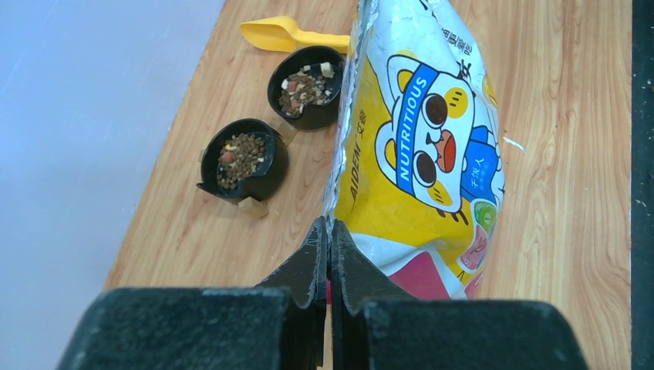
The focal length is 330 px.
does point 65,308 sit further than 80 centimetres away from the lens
No

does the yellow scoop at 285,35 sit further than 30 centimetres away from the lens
Yes

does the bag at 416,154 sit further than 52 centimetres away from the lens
No

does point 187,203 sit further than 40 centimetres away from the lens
Yes

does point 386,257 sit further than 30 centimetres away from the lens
No

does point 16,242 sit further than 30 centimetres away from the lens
Yes

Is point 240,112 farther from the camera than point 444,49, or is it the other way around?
Point 240,112

